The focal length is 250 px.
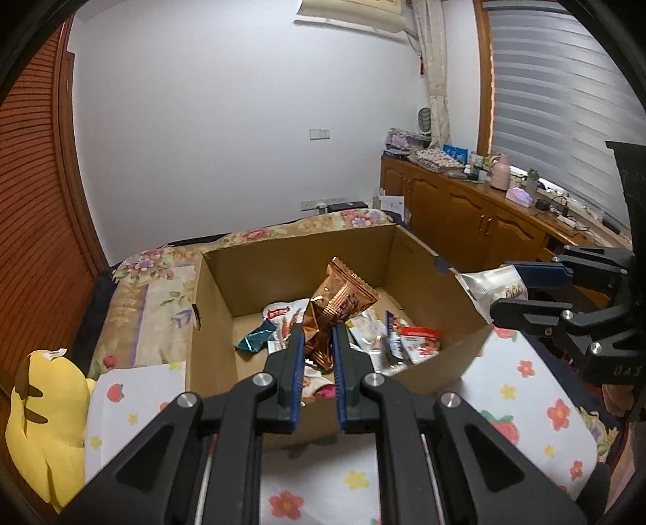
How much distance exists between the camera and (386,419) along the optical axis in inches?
2.41

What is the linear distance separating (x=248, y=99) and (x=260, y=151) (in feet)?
1.41

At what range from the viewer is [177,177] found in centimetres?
154.9

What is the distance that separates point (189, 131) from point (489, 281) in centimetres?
192.6

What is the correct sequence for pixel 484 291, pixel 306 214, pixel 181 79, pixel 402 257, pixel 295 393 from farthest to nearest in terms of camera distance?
pixel 306 214 > pixel 181 79 > pixel 402 257 > pixel 484 291 > pixel 295 393

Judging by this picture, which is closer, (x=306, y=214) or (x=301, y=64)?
(x=301, y=64)

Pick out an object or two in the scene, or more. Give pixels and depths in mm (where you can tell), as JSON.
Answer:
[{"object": "floral bedcover", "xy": [601, 431]}, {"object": "copper-brown snack packet", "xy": [337, 306], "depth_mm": 123}, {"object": "cardboard box", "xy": [213, 323], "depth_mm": 273}]

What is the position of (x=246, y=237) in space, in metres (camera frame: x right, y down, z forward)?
(-0.367, -0.150, 1.176)

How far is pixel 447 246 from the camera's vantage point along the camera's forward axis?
1.59 meters

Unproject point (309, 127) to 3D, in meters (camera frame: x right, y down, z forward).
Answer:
(-0.085, -1.094, 1.719)

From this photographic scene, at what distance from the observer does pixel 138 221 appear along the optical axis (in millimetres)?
1578

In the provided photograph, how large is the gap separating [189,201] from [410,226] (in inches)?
70.51

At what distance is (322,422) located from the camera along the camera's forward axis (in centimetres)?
18.6

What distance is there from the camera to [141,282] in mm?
826

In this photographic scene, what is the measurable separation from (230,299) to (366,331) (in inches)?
8.28

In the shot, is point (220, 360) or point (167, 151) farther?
point (167, 151)

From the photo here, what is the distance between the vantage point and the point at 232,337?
1.109ft

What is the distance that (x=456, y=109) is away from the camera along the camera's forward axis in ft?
4.89
